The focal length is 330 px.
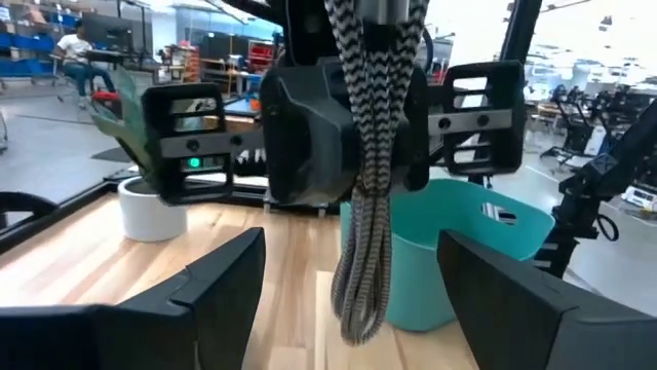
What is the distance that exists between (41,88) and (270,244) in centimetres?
646.8

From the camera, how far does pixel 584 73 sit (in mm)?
4038

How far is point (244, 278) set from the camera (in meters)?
0.084

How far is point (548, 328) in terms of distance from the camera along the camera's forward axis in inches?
2.42

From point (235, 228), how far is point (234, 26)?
181.50 inches

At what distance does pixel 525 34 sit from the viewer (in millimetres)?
572

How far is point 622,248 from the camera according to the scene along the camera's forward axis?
2722 mm

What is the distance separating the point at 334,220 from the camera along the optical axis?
650mm

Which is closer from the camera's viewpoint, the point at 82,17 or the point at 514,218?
the point at 514,218

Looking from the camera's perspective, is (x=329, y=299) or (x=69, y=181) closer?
(x=329, y=299)

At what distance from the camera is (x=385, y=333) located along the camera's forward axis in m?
0.379

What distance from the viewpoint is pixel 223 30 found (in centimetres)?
444.8

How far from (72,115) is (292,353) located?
5.599m

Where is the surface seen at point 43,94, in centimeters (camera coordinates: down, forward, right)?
(-147.1, 516.3, -450.7)

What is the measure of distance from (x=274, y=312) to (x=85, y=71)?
5627mm

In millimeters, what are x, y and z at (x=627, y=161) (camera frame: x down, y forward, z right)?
(-48, 606, 548)

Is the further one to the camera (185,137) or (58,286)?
(58,286)
